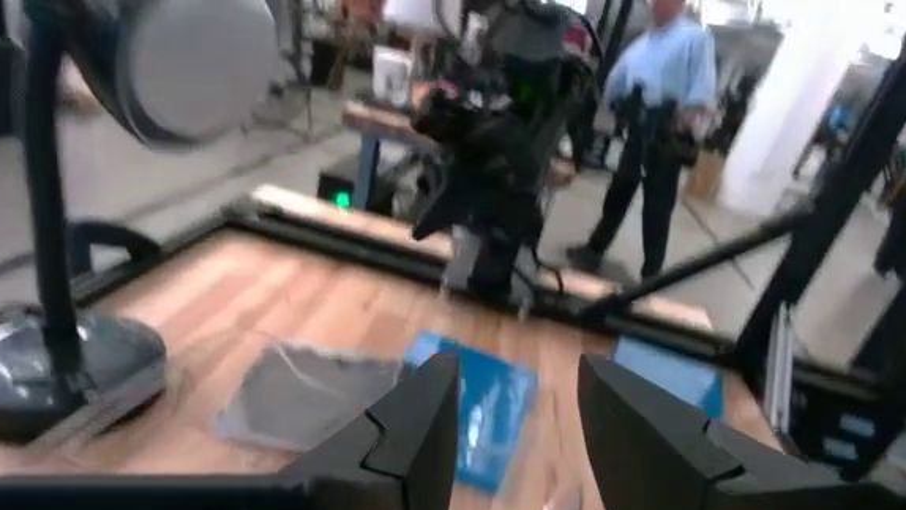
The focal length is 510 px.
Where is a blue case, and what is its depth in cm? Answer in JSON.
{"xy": [688, 378], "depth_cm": 63.3}
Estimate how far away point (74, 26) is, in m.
0.268
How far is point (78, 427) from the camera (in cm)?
35.9
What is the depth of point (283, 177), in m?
3.438
